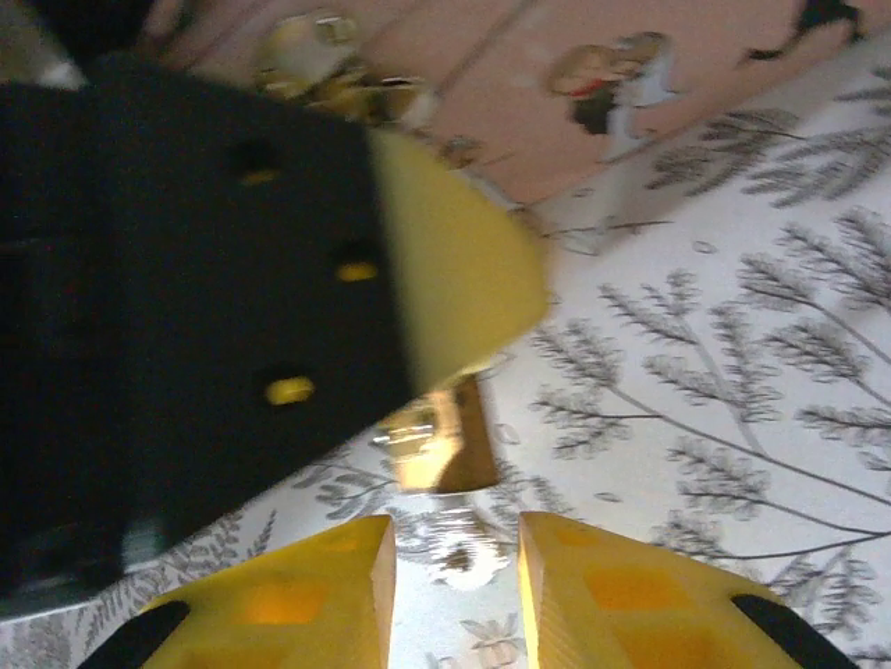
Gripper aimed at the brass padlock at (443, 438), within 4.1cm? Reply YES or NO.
YES

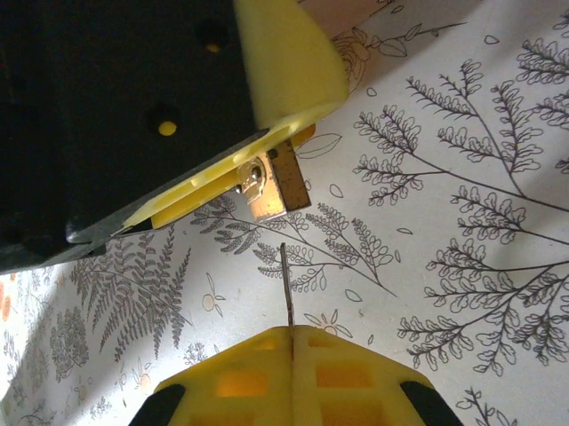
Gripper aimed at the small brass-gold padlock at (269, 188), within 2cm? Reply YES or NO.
NO

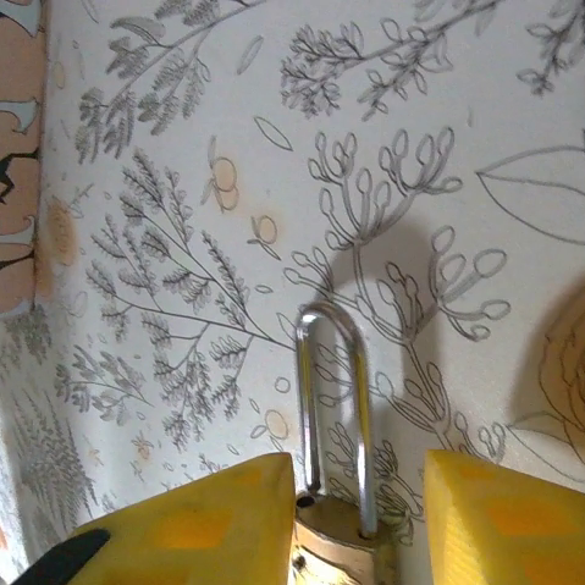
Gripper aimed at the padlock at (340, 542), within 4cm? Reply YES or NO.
YES

